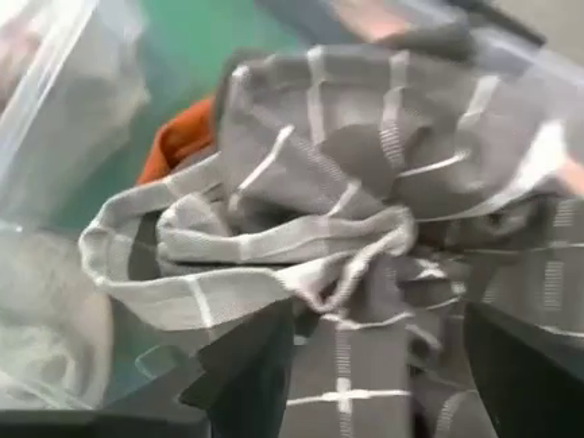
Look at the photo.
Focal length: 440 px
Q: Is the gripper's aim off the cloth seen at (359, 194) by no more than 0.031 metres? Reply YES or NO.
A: YES.
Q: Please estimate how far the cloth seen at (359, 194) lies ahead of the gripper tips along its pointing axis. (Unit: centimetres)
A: The cloth seen at (359, 194): 5.9 centimetres.
